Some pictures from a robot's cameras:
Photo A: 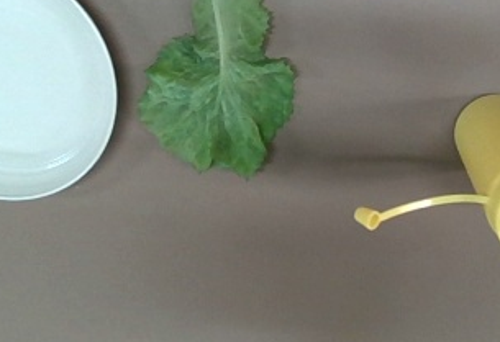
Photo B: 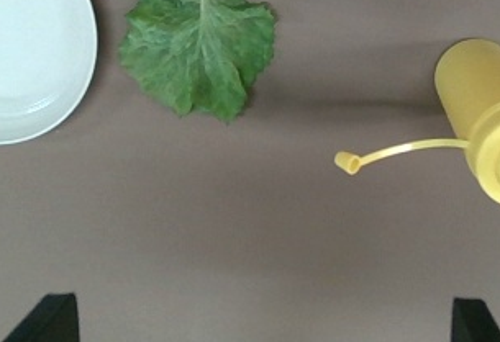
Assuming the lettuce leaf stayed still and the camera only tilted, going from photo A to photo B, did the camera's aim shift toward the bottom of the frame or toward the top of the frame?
toward the bottom of the frame
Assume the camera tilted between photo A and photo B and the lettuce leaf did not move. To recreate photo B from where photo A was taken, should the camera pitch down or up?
down
